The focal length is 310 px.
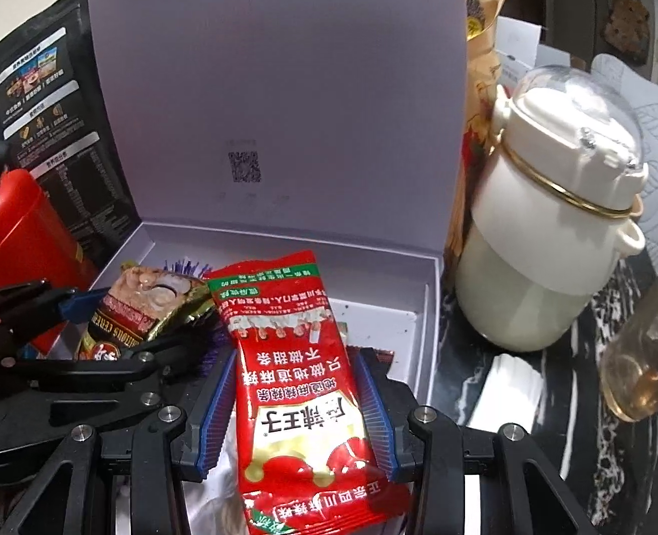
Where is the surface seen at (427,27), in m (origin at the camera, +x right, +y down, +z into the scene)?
(0.043, -0.096, 0.093)

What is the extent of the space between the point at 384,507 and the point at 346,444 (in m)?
0.028

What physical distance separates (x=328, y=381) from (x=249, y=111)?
0.130 metres

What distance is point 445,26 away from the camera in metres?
0.090

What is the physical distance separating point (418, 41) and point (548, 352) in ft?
0.672

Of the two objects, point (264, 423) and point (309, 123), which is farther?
point (309, 123)

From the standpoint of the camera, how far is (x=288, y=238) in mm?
183

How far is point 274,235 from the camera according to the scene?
0.606ft

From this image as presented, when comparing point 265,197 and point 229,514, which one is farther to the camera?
point 265,197

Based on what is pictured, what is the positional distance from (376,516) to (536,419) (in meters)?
0.132

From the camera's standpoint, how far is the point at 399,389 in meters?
0.092

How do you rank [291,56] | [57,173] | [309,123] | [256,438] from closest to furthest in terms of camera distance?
[256,438], [291,56], [309,123], [57,173]

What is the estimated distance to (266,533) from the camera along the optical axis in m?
0.070

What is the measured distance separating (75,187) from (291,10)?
0.215m

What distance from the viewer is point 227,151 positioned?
15.5 cm

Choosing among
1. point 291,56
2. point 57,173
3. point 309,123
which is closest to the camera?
point 291,56

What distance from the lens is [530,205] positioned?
113 millimetres

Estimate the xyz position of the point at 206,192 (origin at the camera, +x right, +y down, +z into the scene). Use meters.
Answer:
(-0.075, -0.047, 0.177)

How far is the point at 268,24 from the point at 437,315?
156 mm

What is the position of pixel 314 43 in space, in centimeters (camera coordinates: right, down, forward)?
(-0.4, -9.7, 10.9)

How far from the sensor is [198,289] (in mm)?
142

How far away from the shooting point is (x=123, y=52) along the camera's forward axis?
0.122 meters
